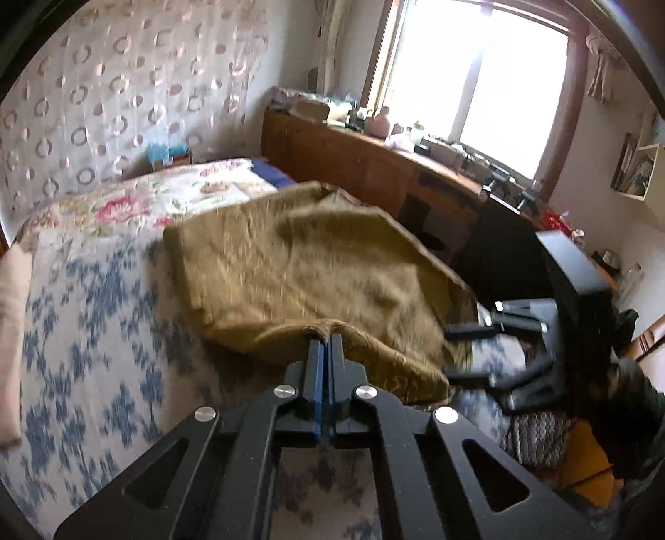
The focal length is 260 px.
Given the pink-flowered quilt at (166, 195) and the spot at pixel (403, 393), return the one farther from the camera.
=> the pink-flowered quilt at (166, 195)
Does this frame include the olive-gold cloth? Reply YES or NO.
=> YES
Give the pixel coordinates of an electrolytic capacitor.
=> not in this picture
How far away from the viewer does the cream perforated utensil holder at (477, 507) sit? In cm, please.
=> no cream perforated utensil holder visible
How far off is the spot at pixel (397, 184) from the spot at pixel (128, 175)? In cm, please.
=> 185.4 cm
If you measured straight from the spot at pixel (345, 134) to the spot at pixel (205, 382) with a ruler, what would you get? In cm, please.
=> 160.2 cm
